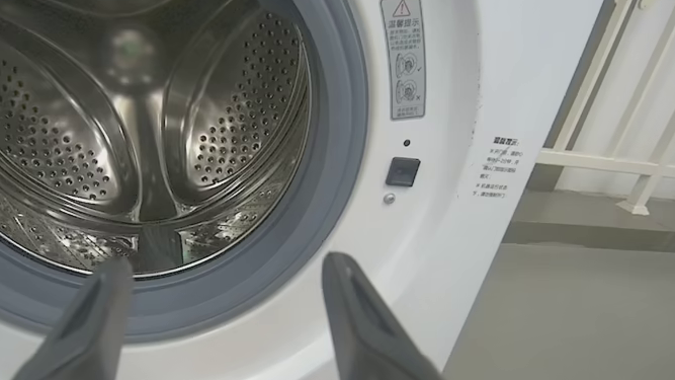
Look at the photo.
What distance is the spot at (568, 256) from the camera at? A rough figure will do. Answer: 146 cm
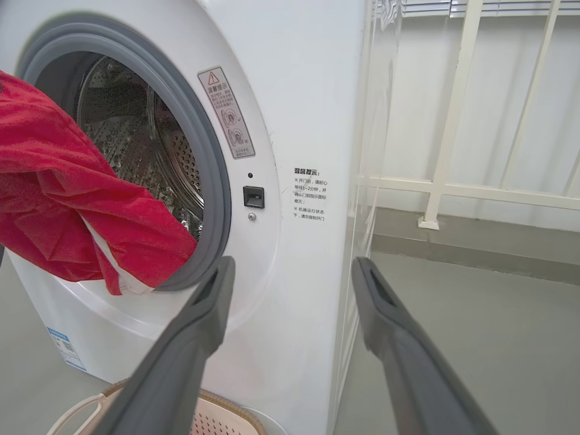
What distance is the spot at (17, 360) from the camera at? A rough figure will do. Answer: 65 cm
